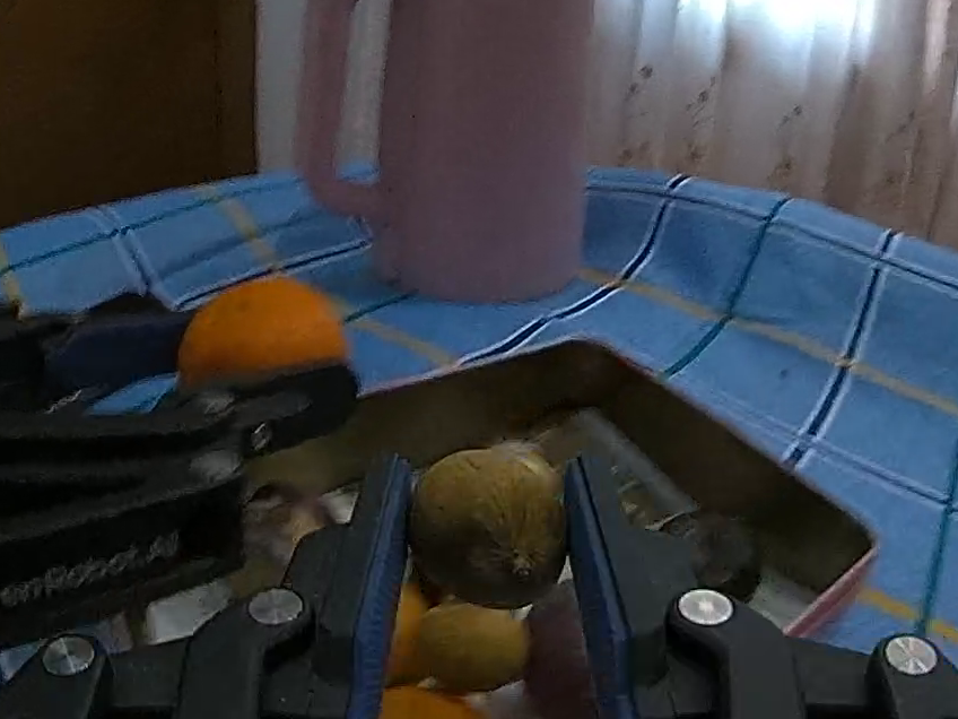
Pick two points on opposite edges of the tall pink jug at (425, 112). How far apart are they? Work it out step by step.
Real span ≈ 16.4 cm
Edge pixels: (298, 107), (584, 120)
Span in the image = √((584 − 298)² + (120 − 107)²) = 286 px
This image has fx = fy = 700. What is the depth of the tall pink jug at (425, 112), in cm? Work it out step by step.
Depth = focal length × real span / span in the image = 700 × 16.4 / 286 = 40.1 cm
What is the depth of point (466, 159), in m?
0.385
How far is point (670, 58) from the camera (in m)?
1.046
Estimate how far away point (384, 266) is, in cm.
42.5
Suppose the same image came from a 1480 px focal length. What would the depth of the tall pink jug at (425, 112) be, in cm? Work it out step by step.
Depth = focal length × real span / span in the image = 1480 × 16.4 / 286 = 84.9 cm
